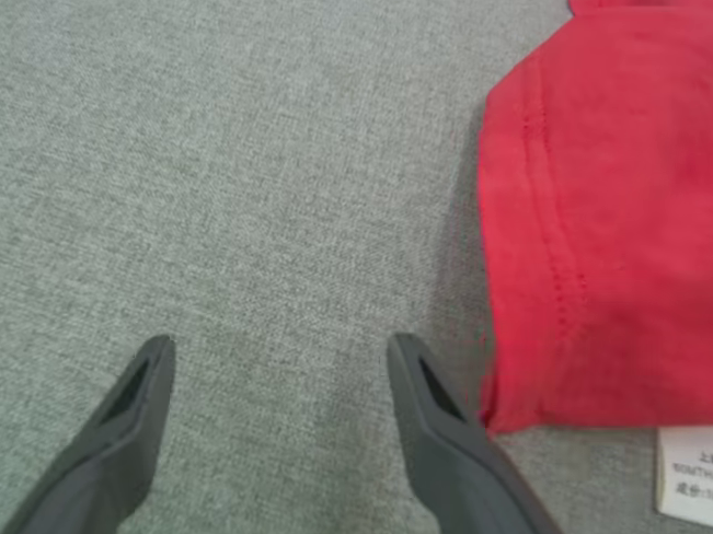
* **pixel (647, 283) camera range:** 12.8 cm
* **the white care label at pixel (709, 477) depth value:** 13.1 cm
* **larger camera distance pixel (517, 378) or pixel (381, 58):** pixel (381, 58)
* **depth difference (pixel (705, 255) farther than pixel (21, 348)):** 3.0 cm
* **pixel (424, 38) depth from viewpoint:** 19.7 cm
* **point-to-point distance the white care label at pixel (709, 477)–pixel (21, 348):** 15.6 cm
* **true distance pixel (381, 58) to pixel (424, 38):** 2.4 cm
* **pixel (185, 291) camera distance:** 11.9 cm
